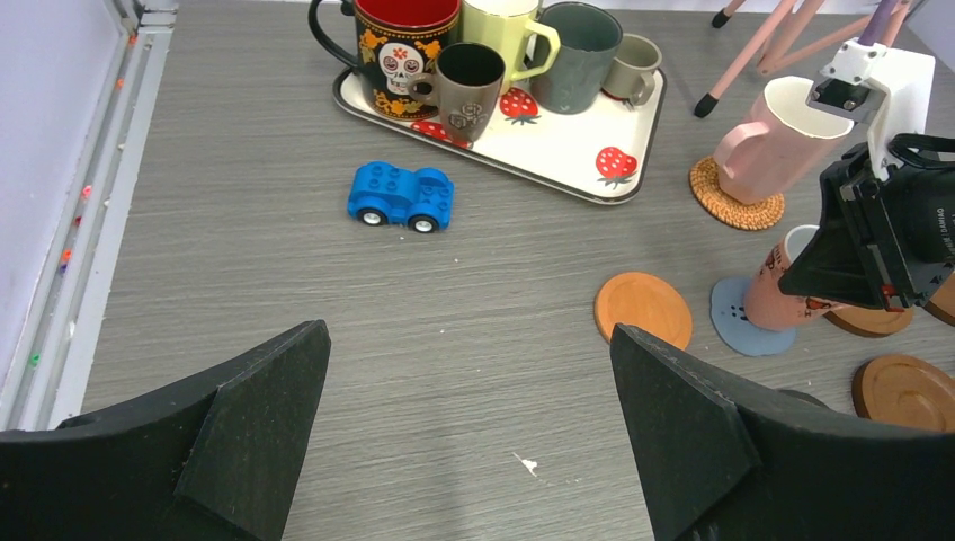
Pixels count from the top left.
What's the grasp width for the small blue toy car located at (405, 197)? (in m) 0.051 metres
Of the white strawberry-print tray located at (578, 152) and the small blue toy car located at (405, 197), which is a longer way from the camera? the white strawberry-print tray
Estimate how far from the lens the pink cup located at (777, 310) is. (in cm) 41.7 centimetres
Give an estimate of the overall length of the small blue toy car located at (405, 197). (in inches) 3.6 inches
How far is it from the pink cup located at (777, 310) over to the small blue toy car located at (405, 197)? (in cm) 34.0 centimetres
